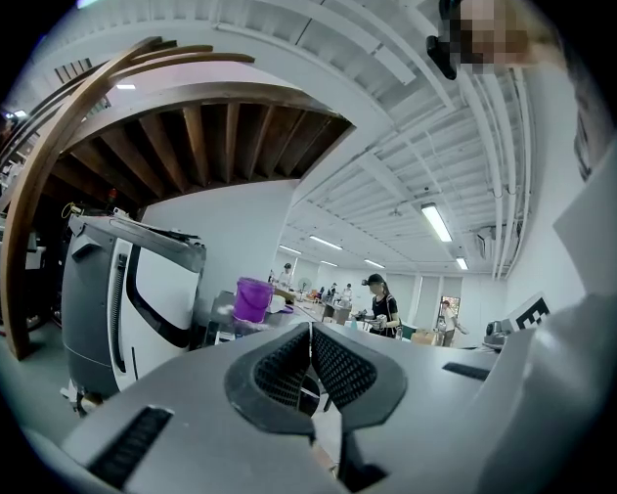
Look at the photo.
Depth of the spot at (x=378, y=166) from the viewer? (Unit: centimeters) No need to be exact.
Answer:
155 centimeters from the camera.
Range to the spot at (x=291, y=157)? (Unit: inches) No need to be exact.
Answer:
65 inches from the camera.
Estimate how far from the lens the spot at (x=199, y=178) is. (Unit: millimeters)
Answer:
Maybe 1335 millimeters.
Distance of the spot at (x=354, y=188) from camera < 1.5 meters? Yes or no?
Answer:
no
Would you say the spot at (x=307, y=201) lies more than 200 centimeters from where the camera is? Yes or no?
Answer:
yes
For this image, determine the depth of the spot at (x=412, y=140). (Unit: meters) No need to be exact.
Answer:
1.04 meters, roughly.
